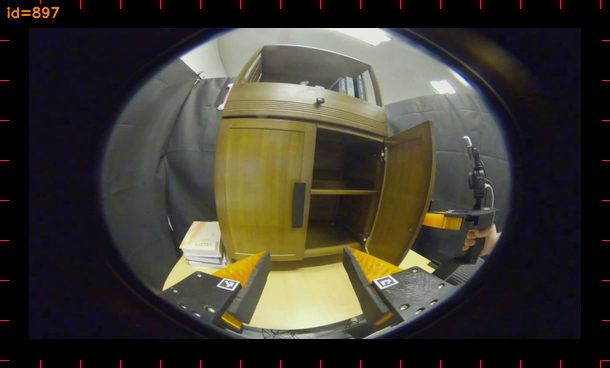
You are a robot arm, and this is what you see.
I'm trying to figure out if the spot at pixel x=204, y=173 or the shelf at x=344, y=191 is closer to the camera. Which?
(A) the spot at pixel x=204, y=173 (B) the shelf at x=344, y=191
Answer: B
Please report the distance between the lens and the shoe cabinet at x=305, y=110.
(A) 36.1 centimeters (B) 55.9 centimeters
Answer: A
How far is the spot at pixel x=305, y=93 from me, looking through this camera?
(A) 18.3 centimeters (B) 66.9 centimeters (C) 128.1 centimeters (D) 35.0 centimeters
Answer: D
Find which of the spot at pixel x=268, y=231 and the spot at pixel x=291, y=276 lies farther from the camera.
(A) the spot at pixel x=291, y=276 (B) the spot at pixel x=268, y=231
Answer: A
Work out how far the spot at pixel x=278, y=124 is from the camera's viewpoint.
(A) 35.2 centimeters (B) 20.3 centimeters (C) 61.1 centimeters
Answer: A
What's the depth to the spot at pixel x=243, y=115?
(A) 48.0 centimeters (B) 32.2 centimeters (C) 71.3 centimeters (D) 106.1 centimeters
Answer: B
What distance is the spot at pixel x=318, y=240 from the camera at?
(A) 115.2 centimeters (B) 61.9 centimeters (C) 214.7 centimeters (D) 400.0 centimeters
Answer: B
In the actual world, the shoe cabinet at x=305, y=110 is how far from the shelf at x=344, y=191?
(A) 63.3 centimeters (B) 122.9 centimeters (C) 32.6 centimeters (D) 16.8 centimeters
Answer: C
